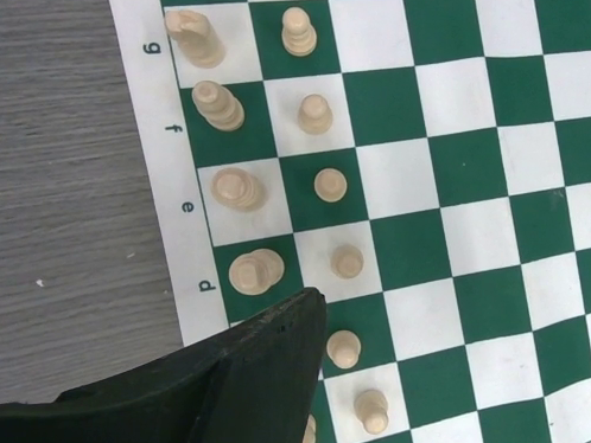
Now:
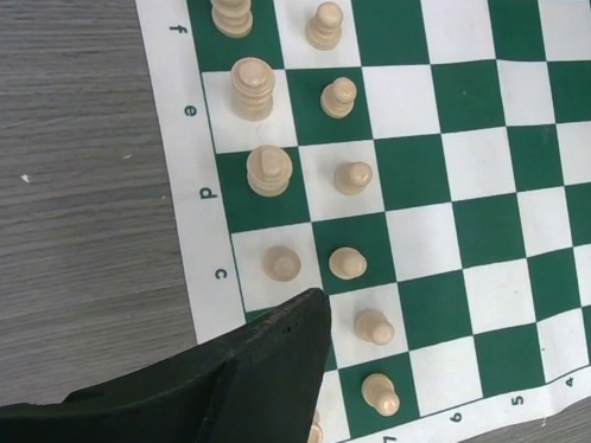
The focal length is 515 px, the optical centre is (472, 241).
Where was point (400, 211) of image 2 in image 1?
[398, 290]
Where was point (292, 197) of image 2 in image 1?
[289, 283]
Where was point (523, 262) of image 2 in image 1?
[529, 336]
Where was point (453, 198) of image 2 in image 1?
[454, 273]
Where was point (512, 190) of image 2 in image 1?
[516, 261]
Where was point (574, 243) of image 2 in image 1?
[587, 310]
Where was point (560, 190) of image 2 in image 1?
[570, 256]
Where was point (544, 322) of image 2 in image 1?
[552, 396]
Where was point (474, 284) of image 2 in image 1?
[477, 360]
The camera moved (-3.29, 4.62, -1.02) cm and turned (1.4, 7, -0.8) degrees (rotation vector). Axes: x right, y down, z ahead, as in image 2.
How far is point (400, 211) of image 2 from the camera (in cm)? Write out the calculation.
Match in image 1: (398, 290)
Lens distortion: small
Without the rotation = (398, 290) rotated by (-1.4, -7, 0.8) degrees = (331, 303)
Parallax in y = 303 - 211 = 92 px
Pixels from centre = 303 - 241 = 62 px
Depth = (focal length * move down - pixels from centre * move ahead) / parallax = (515 * 4.62 - 62 * (-1.02)) / 92 = (2379.3 - (-63.24)) / 92 = 2442.54 / 92 = 26.5 cm
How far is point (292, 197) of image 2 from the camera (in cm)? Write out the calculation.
Match in image 1: (289, 283)
Lens distortion: small
Without the rotation = (289, 283) rotated by (-1.4, -7, 0.8) degrees = (213, 295)
Parallax in y = 295 - 197 = 98 px
Pixels from centre = 295 - 241 = 54 px
Depth = (focal length * move down - pixels from centre * move ahead) / parallax = (515 * 4.62 - 54 * (-1.02)) / 98 = (2379.3 - (-55.08)) / 98 = 2434.38 / 98 = 24.8 cm
